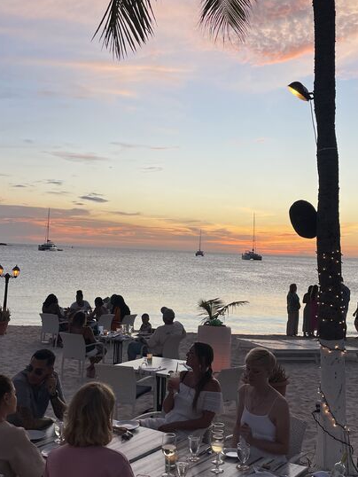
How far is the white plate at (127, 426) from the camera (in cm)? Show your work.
Endpoints: (112, 425), (139, 426)
Real span ~ 22.4 cm
Apparent span = sqrt((139 - 112)**2 + (426 - 425)**2) = 27 px
Focal length ~ 480 px
Depth = focal length * real span / apparent span = 480 * 22.4 / 27 = 398.2 cm
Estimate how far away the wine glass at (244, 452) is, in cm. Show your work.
Endpoints: (242, 438), (244, 470)
Real span ~ 20.6 cm
Apparent span = sqrt((244 - 242)**2 + (470 - 438)**2) = 32 px
Depth = focal length * real span / apparent span = 480 * 20.6 / 32 = 309.0 cm
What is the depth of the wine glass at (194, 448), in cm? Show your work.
Endpoints: (194, 434), (195, 462)
Real span ~ 18.4 cm
Apparent span = sqrt((195 - 194)**2 + (462 - 434)**2) = 28 px
Depth = focal length * real span / apparent span = 480 * 18.4 / 28 = 315.4 cm
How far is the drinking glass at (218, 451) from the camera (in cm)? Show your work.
Endpoints: (218, 422), (217, 474)
Real span ~ 34.2 cm
Apparent span = sqrt((218 - 217)**2 + (474 - 422)**2) = 52 px
Depth = focal length * real span / apparent span = 480 * 34.2 / 52 = 315.7 cm
